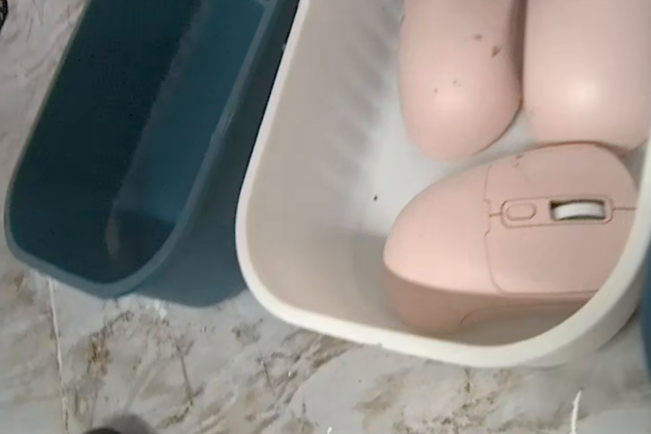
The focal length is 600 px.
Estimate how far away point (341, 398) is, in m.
0.278
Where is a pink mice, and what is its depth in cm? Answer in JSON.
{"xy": [508, 242], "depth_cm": 21.8}
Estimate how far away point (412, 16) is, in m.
0.269
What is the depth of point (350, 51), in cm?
28.4
